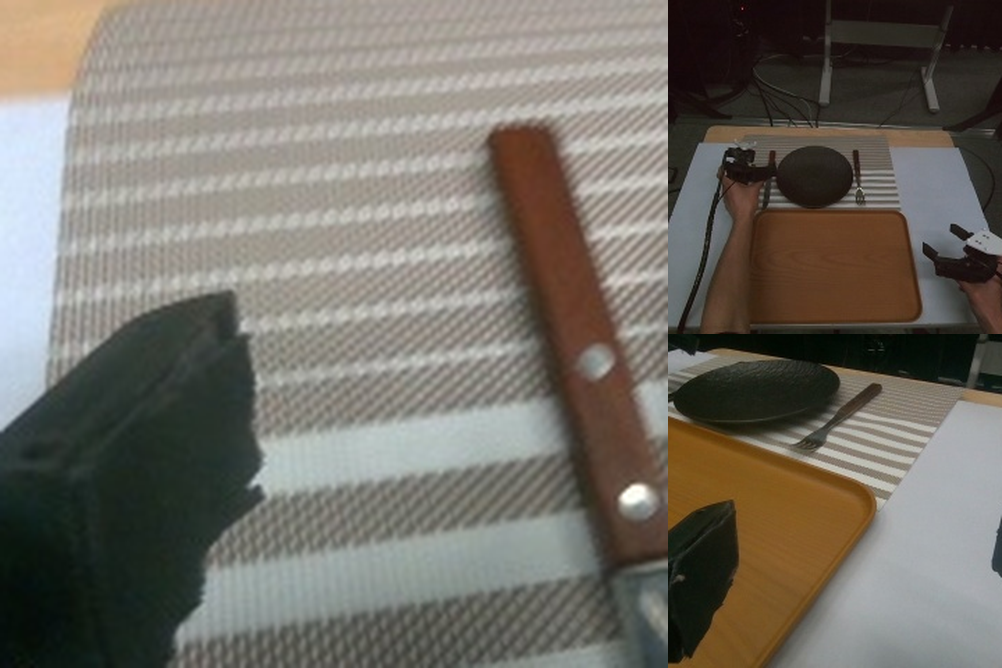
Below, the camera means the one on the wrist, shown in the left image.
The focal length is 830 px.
how far is it the striped mat seen at (303, 146) to the knife seen at (601, 417)
A rough figure will do. 10 cm
How far off is the knife seen at (601, 417) from whoever took this picture? A rough figure will do. 14 cm
For this image, determine the depth of the striped mat seen at (303, 146). A rough figure will do. 20 cm
